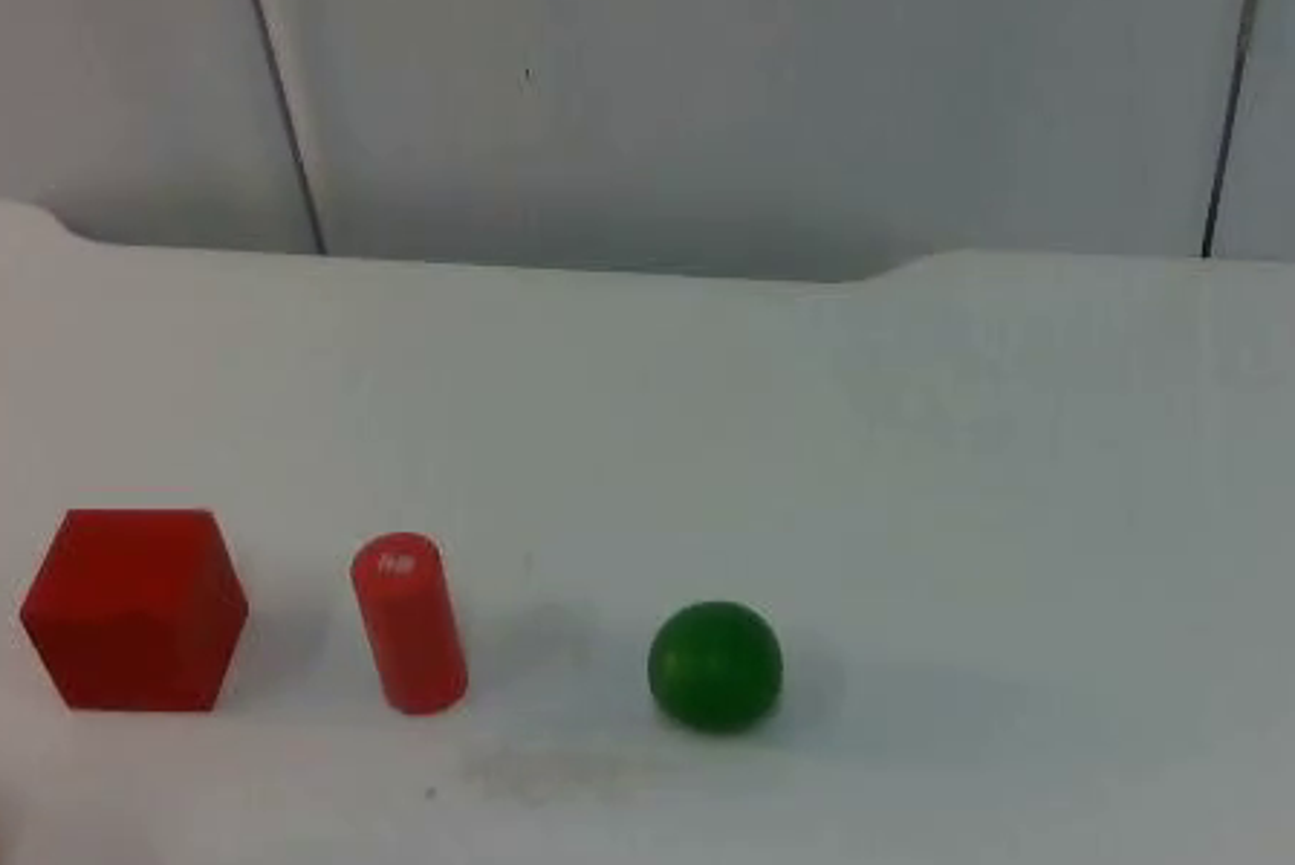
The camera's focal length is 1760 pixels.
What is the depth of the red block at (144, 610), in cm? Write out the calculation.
Actual span ~ 7.4 cm
Edges: (24, 610), (247, 610)
Apparent span = 247 - 24 = 223 px
Distance from the camera = focal length * actual span / apparent span = 1760 * 7.4 / 223 = 58.4 cm
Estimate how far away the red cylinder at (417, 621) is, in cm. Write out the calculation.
Actual span ~ 2.7 cm
Edges: (368, 634), (452, 613)
Apparent span = sqrt((452 - 368)**2 + (634 - 613)**2) = 87 px
Distance from the camera = focal length * actual span / apparent span = 1760 * 2.7 / 87 = 54.6 cm
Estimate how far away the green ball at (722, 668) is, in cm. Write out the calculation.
Actual span ~ 4.3 cm
Edges: (648, 668), (781, 668)
Apparent span = 781 - 648 = 133 px
Distance from the camera = focal length * actual span / apparent span = 1760 * 4.3 / 133 = 56.9 cm
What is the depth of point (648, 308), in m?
0.751
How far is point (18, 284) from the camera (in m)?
0.771
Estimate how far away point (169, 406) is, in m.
0.713
